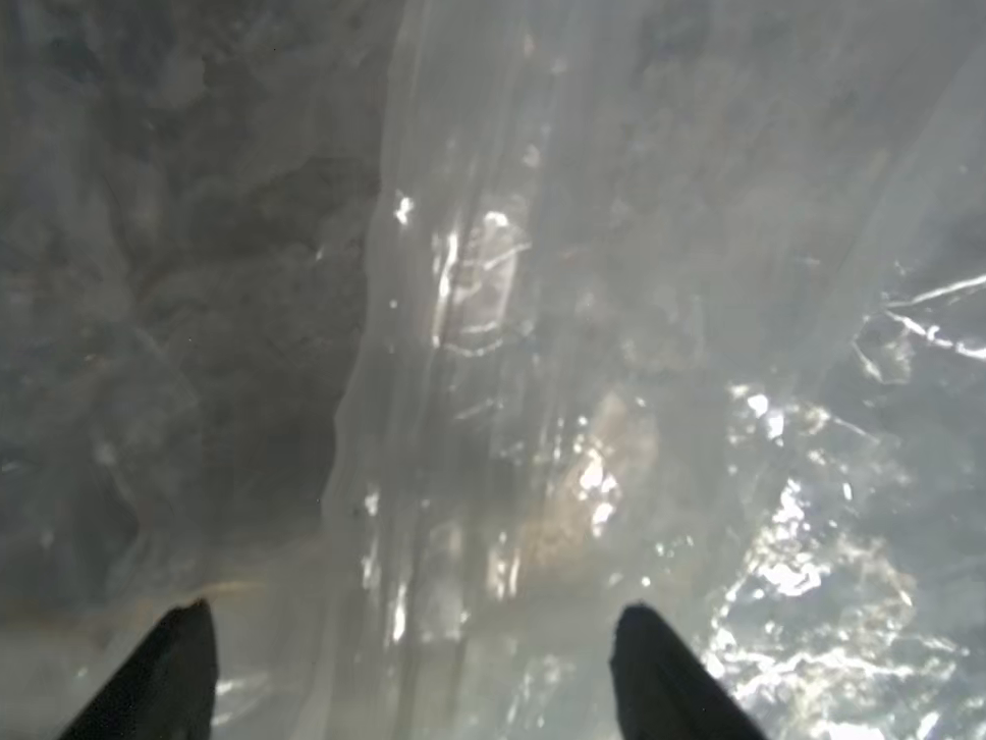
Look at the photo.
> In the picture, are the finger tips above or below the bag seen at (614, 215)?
In the picture, the finger tips are below the bag seen at (614, 215).
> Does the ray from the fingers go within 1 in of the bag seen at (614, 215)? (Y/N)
N
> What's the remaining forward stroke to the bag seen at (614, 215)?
0.041 m in the pointing direction.
